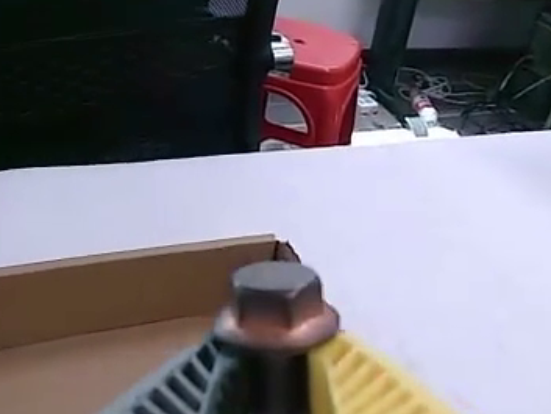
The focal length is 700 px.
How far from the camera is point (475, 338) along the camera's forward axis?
14.11 inches

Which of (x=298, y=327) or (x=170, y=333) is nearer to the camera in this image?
(x=298, y=327)

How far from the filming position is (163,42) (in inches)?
29.68

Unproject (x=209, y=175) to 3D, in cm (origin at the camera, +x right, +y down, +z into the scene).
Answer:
(-4.3, -2.1, 46.6)

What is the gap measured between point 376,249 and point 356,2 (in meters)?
1.637

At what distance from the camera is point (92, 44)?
72.8 cm

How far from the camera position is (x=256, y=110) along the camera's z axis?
0.844m

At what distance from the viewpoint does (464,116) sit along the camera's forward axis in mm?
1877

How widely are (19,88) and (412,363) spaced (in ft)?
1.781

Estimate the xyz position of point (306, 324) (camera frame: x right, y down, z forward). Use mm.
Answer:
(5, 20, 117)

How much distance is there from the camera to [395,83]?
6.361ft

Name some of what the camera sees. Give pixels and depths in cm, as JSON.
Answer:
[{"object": "red stool", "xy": [317, 78], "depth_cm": 131.0}, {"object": "copper hex-head bolt", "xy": [275, 299], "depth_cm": 11.5}]

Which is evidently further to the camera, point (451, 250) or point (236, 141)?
point (236, 141)

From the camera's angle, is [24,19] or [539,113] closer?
[24,19]

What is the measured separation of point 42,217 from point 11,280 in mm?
117

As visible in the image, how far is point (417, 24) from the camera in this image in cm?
201.9

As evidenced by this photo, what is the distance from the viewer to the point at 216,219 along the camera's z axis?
425 millimetres

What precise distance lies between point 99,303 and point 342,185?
20.2cm
